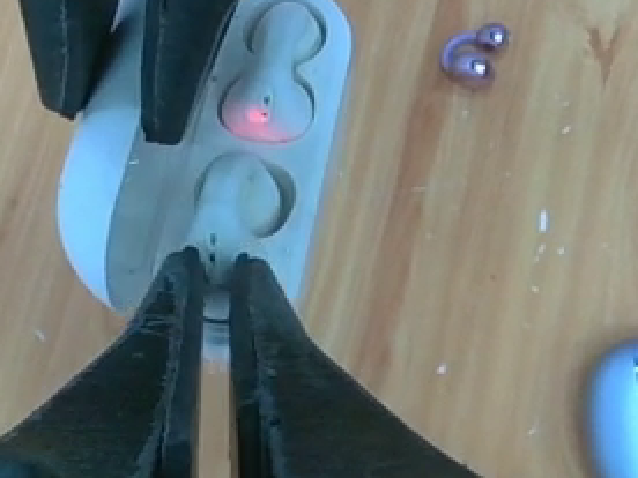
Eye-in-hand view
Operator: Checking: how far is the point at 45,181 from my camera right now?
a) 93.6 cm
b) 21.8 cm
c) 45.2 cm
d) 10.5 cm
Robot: c
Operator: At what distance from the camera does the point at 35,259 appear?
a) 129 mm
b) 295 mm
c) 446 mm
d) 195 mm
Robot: c
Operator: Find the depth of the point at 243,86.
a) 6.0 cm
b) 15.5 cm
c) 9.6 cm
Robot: b
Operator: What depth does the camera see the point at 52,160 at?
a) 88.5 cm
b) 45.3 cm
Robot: b
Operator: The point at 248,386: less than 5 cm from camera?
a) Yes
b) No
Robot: b
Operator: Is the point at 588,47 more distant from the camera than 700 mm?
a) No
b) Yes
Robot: a
